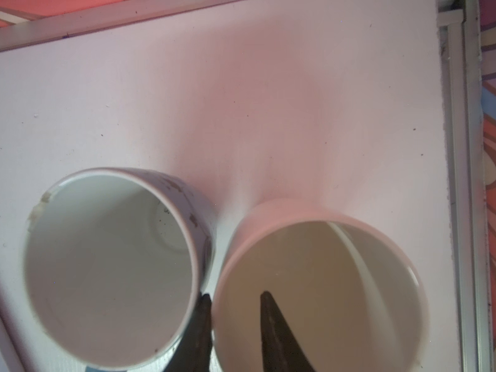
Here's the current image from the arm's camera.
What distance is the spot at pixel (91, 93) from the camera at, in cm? about 18.3 centimetres
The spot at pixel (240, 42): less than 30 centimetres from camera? yes
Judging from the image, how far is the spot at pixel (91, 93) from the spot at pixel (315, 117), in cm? about 20.4 centimetres
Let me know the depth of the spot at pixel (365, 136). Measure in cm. about 17.7 centimetres
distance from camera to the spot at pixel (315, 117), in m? about 0.177 metres
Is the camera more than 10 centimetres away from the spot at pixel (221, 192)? yes
